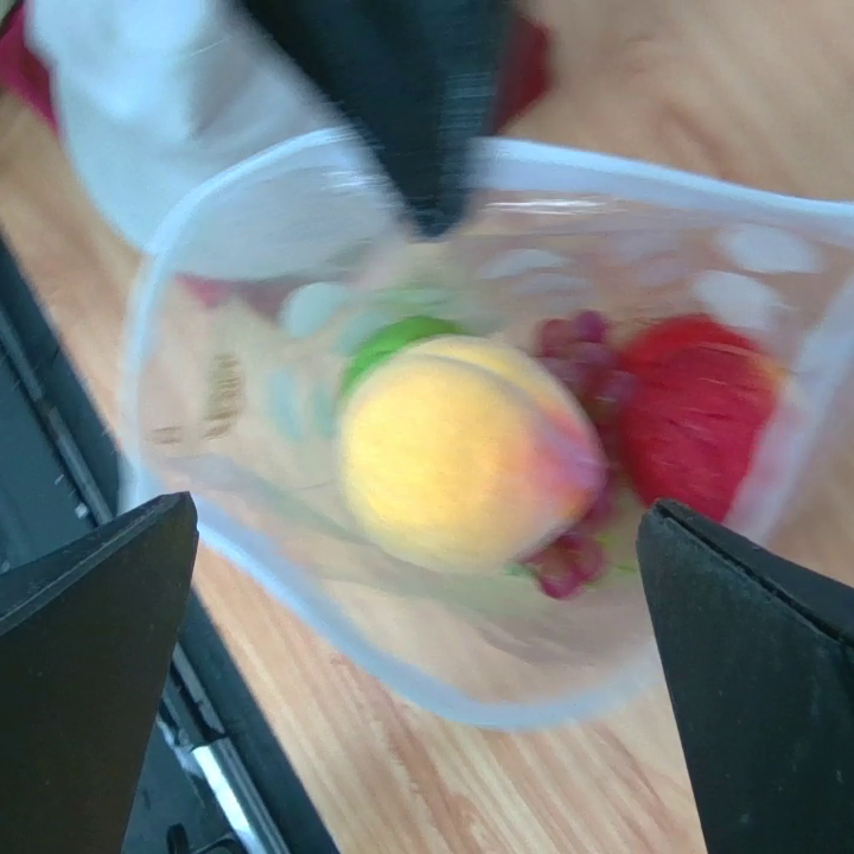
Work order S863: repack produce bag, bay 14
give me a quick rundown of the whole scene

A clear bag with a pale rim lies open on a light wood-grain surface with several pieces of fruit or fruit-like items inside. Dark gripper parts come in from the sides and the top, and a white crumpled item sits at the upper left. The image is a bit motion-blurred.

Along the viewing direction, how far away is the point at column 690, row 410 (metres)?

0.255 m

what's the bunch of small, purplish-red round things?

a bunch of grapes

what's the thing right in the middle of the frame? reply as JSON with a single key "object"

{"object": "peach"}

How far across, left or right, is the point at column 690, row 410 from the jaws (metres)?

right by 0.093 m

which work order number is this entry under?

It's under work order S863.

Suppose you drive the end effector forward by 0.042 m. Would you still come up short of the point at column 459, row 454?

yes

